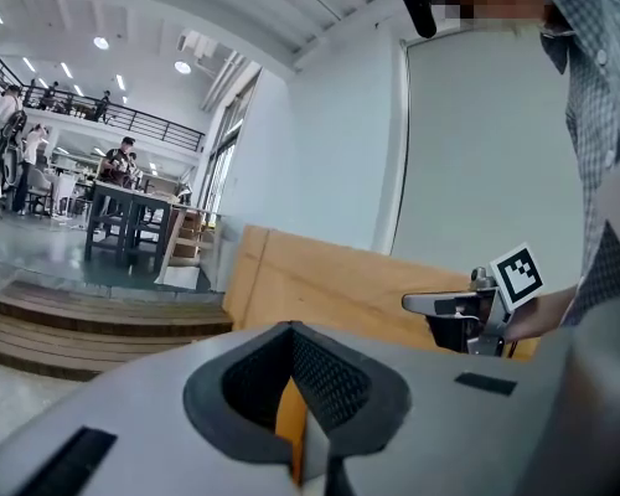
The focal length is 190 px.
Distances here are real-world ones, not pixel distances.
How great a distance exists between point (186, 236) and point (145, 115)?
5213 millimetres

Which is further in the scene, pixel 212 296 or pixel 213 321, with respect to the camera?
pixel 212 296

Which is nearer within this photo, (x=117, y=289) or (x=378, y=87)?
(x=378, y=87)

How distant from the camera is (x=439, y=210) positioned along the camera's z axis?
809 millimetres

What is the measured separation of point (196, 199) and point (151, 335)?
5.043 metres

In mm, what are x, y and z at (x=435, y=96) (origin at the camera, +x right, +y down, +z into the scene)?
(766, -853, 800)

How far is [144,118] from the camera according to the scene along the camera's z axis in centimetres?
356.8

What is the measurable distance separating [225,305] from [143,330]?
707 mm

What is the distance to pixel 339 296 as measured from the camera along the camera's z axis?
876 millimetres

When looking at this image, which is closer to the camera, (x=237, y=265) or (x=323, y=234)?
(x=323, y=234)

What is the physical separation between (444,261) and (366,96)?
3.325 ft

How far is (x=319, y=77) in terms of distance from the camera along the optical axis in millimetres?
1260

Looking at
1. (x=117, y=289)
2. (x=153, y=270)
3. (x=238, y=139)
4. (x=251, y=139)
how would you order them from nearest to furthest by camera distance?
(x=117, y=289)
(x=153, y=270)
(x=251, y=139)
(x=238, y=139)

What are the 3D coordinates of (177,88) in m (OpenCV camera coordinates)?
(-4.085, -5.079, 3.846)

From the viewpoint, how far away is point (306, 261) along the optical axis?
1.047m

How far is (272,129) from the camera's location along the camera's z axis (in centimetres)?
170.1

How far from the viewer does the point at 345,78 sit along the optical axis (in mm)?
1052

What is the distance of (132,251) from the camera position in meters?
1.365

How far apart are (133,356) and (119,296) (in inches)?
22.76

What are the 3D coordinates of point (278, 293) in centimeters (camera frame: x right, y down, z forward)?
(-19.5, 28.8, 116.0)

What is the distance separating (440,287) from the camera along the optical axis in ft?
1.969

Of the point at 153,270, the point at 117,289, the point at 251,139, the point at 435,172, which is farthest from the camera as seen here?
the point at 251,139

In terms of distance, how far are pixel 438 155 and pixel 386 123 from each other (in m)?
0.314
